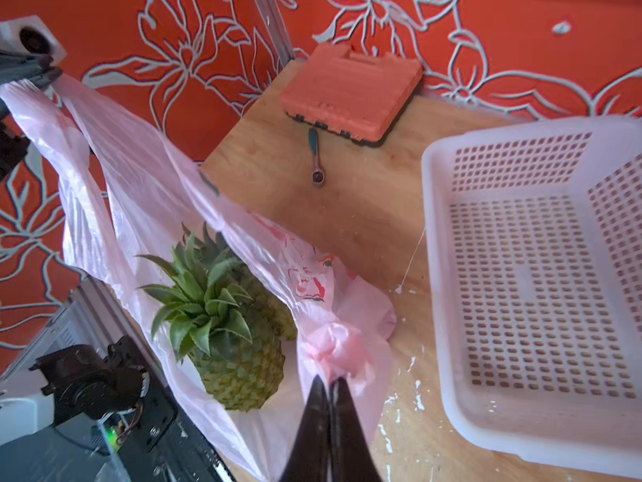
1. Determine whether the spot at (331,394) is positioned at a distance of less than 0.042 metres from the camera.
no
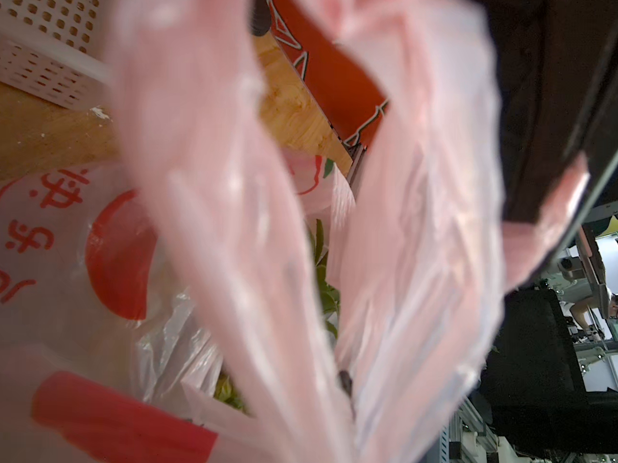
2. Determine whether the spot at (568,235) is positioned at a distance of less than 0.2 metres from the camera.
yes
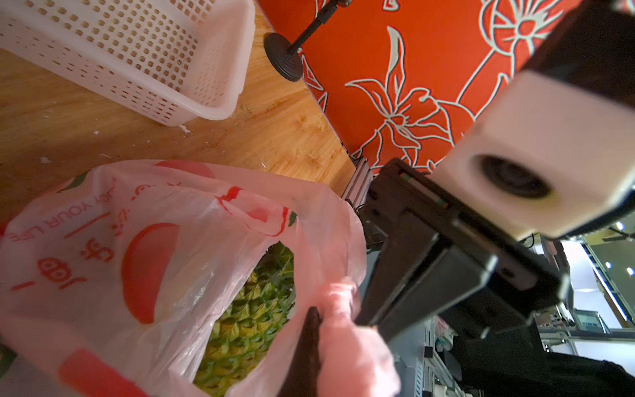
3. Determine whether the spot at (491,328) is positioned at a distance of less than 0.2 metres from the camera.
yes
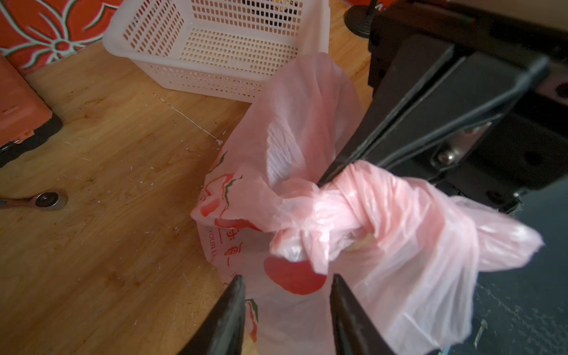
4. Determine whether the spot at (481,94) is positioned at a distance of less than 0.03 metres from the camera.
no
